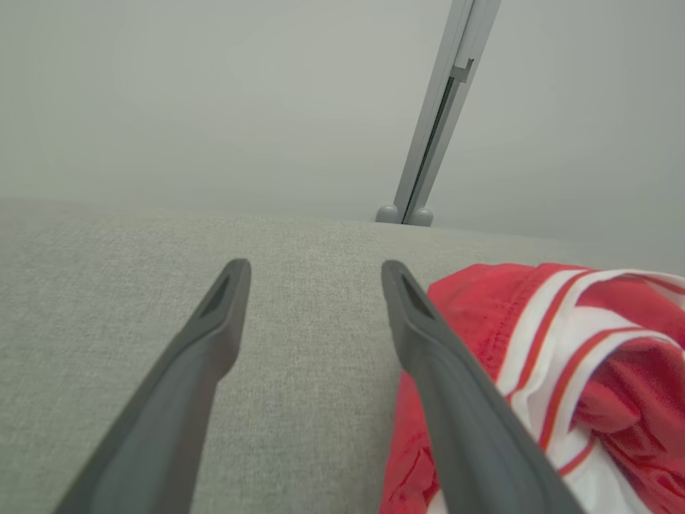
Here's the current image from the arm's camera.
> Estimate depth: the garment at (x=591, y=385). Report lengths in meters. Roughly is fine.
The depth is 0.14 m.
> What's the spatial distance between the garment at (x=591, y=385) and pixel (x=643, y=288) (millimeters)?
Roughly 53 mm.
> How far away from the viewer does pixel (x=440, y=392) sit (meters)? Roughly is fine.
About 0.07 m.
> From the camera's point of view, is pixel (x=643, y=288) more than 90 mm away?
Yes
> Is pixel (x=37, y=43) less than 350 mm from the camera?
No
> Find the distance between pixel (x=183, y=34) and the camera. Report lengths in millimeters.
Roughly 467 mm from the viewpoint.
